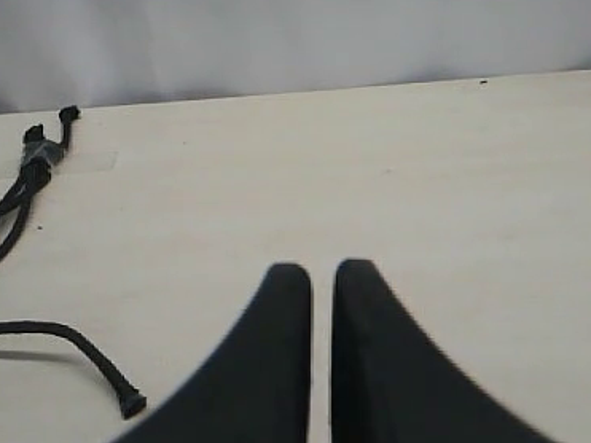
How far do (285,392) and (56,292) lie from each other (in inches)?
17.54

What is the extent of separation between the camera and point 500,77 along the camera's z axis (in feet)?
2.409

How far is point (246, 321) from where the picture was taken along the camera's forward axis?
0.097 meters

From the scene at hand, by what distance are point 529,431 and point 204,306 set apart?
1.338 feet

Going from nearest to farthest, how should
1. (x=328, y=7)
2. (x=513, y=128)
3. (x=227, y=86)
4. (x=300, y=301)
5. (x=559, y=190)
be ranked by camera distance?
(x=300, y=301)
(x=559, y=190)
(x=513, y=128)
(x=328, y=7)
(x=227, y=86)

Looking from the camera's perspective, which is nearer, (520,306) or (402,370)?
(402,370)

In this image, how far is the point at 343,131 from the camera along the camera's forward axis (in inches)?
26.05

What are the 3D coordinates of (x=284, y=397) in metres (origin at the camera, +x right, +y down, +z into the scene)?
(-0.001, 0.017, 0.079)

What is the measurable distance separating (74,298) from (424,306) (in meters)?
0.212

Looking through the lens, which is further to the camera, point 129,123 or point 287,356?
point 129,123

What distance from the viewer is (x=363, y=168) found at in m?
0.601

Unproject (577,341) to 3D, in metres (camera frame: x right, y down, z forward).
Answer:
(0.147, 0.062, 0.422)

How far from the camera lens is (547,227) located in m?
0.514

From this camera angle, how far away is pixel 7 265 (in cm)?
53.0

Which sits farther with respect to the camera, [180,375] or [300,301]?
[180,375]

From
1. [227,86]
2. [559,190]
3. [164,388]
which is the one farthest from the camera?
[227,86]

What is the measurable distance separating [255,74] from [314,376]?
64.7cm

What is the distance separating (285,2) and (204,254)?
28.7 centimetres

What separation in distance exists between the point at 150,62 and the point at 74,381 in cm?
38.5

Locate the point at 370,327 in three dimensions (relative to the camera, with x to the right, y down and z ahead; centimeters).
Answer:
(0.9, 1.2, 9.4)

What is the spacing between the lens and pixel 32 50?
0.731m

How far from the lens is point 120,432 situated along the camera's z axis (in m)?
0.397

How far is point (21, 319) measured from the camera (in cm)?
47.9
